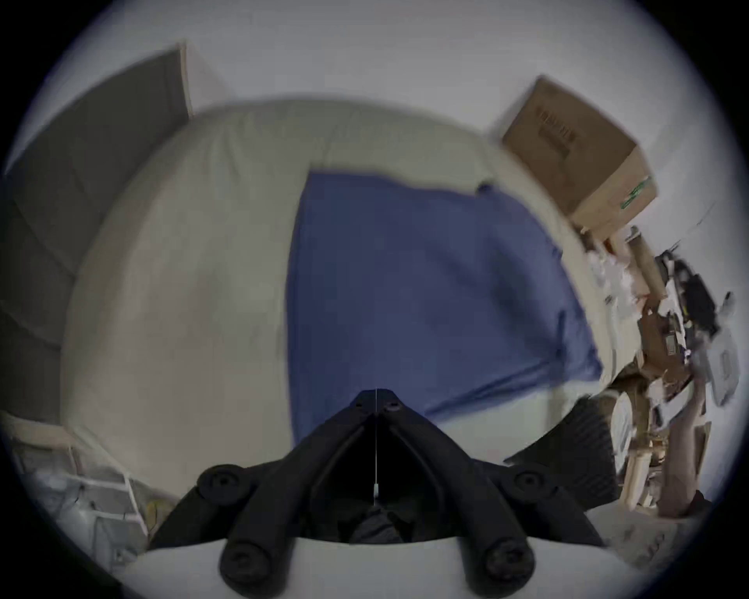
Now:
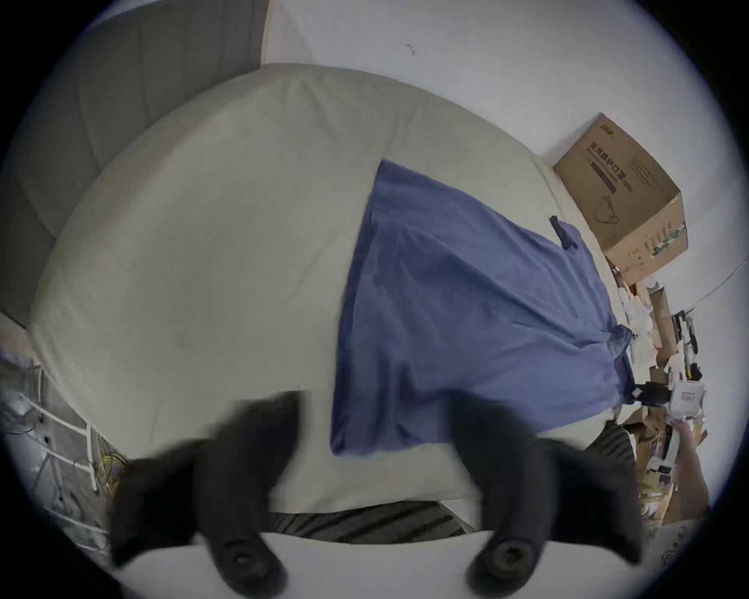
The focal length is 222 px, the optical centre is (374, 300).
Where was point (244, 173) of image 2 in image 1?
[182, 266]
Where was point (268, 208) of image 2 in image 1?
[208, 300]
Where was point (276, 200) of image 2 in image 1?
[212, 290]
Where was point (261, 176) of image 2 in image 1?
[196, 266]
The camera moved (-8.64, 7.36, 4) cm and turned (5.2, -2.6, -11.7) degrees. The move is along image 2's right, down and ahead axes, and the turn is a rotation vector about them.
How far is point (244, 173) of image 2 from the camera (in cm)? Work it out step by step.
Same point in image 1: (182, 266)
Lens distortion: too large to triangulate
Depth ~ 20.8 cm
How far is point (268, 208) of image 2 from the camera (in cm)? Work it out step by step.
Same point in image 1: (208, 300)
Lens distortion: too large to triangulate
Depth ~ 19.8 cm
